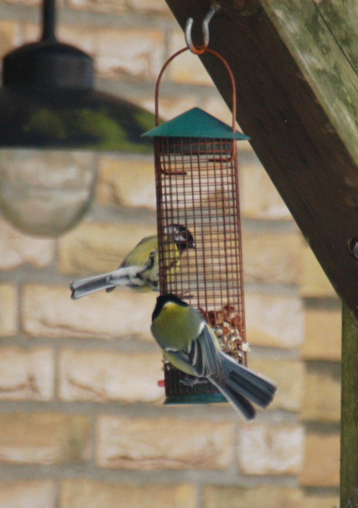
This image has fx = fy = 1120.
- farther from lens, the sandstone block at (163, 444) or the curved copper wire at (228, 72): The sandstone block
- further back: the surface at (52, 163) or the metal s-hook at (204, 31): The surface at (52, 163)
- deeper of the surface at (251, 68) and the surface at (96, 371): The surface at (96, 371)
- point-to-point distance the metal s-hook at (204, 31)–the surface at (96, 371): 63 centimetres
